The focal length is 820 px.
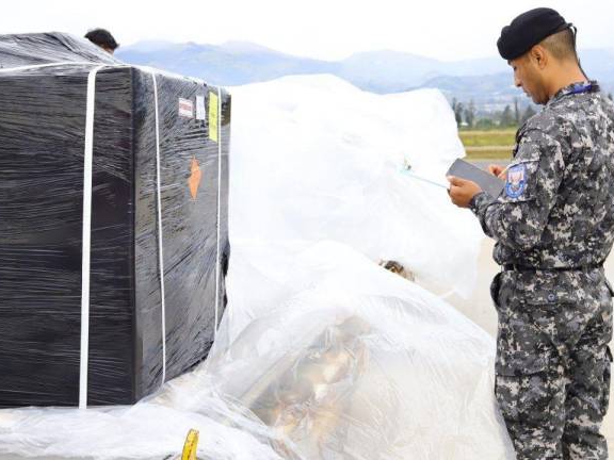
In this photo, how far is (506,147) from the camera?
28.1 meters

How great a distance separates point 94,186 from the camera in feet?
6.11

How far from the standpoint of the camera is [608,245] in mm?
2287

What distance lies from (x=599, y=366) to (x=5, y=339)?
1.59 metres

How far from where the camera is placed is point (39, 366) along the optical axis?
199cm

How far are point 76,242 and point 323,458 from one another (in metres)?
0.84

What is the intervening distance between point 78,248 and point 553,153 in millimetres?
1198

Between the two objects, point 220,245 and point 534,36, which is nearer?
point 534,36

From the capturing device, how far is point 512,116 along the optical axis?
138 ft

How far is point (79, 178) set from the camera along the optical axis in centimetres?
187

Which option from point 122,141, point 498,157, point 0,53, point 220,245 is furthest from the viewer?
point 498,157

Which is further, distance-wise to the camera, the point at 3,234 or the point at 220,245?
the point at 220,245

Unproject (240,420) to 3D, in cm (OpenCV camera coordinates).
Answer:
(-17, 48, 207)

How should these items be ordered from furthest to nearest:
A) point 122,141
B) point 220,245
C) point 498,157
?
point 498,157
point 220,245
point 122,141

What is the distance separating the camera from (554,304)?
2.22m

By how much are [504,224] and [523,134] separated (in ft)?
0.84

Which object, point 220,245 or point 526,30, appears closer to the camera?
point 526,30

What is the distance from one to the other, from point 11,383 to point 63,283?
0.31 metres

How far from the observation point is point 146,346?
6.55 ft

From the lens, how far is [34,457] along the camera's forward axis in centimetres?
186

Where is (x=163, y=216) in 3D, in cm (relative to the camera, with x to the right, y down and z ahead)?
(-36, -3, 206)

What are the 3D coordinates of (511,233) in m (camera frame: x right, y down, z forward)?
(0.53, 0.01, 2.14)

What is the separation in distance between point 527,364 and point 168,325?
97 centimetres
